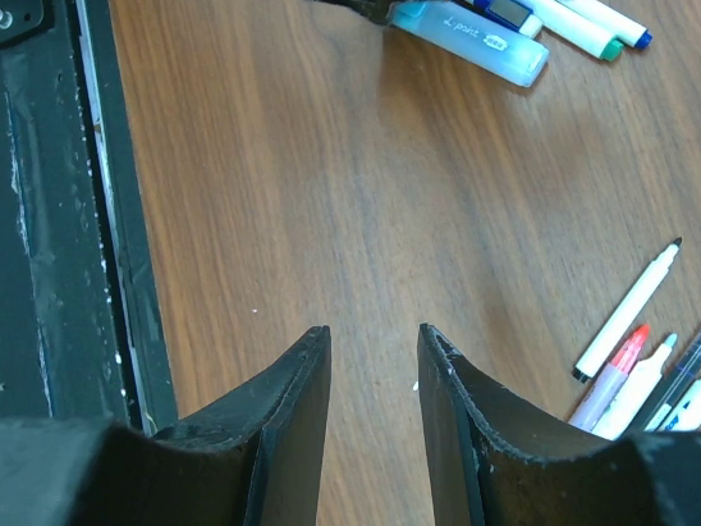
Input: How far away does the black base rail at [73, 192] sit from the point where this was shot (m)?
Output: Roughly 0.372 metres.
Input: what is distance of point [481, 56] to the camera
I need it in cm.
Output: Roughly 27.2 centimetres.
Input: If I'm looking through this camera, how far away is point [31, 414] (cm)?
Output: Roughly 36.7 centimetres.
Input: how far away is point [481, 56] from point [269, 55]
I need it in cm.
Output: Roughly 13.9 centimetres.
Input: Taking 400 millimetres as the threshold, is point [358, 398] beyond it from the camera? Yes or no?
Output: No.
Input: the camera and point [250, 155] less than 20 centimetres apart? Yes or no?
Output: No.
